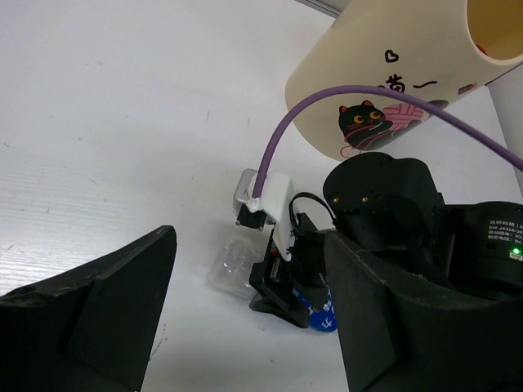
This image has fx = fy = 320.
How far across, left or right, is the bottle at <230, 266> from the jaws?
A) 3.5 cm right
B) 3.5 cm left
B)
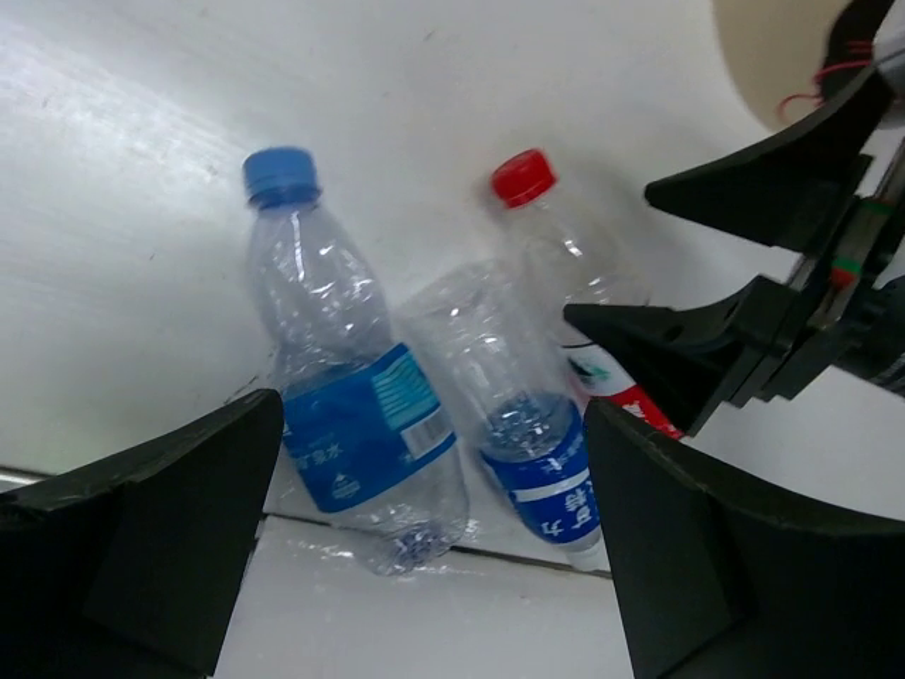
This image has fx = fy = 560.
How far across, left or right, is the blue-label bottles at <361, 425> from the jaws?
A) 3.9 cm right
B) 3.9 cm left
B)
